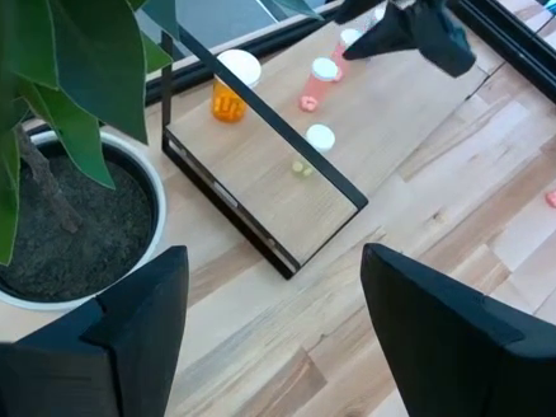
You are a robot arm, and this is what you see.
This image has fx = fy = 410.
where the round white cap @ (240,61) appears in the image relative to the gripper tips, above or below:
Above.
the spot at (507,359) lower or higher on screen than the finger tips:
Lower.
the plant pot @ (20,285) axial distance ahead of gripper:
136 mm.
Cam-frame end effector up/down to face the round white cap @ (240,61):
Up.
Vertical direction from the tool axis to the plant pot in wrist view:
Down.
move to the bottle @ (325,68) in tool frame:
Right 79 mm; up 31 mm; forward 346 mm.
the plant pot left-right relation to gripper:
Left.
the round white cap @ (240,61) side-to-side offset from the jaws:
Left 9 mm.
